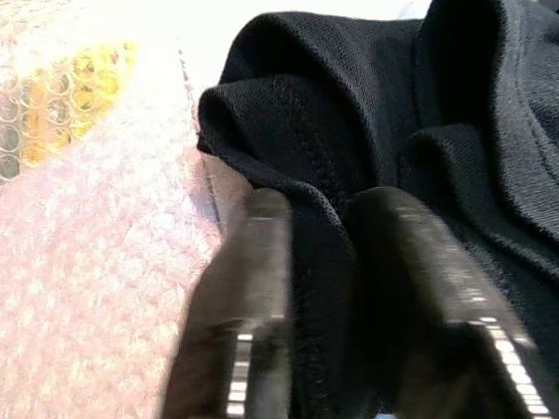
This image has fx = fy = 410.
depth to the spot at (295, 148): 0.10 metres
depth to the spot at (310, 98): 0.10 metres
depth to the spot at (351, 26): 0.11 metres
